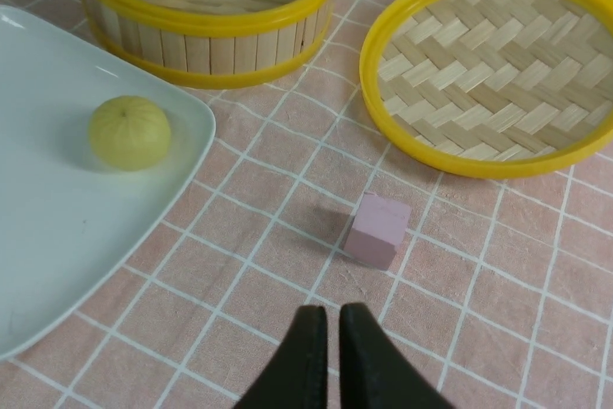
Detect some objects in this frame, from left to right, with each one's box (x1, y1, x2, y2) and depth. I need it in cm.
yellow-green ball: [88, 96, 172, 171]; 35.6 cm
pink block: [344, 192, 411, 270]; 35.2 cm

